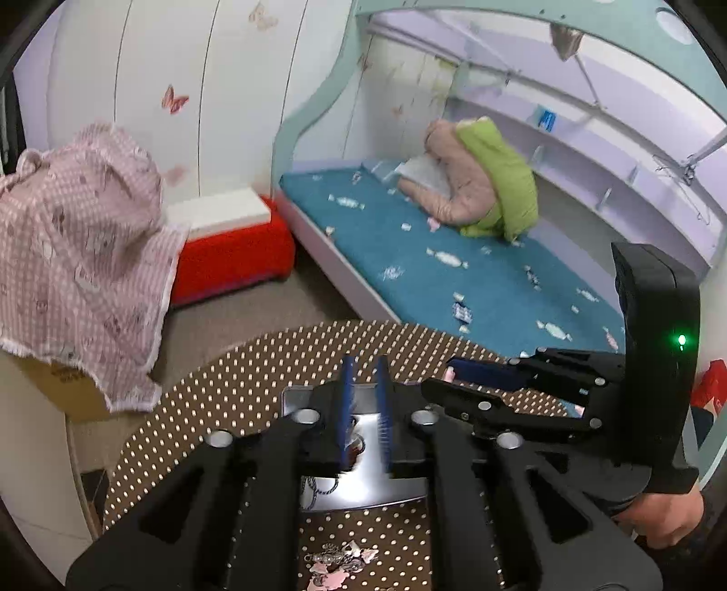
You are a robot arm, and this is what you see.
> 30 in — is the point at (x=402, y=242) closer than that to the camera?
no
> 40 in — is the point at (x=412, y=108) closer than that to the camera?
no
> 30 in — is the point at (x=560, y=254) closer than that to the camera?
no
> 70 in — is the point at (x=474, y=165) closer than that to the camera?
yes
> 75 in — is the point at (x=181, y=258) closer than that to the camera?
yes
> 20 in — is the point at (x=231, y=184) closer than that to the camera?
no
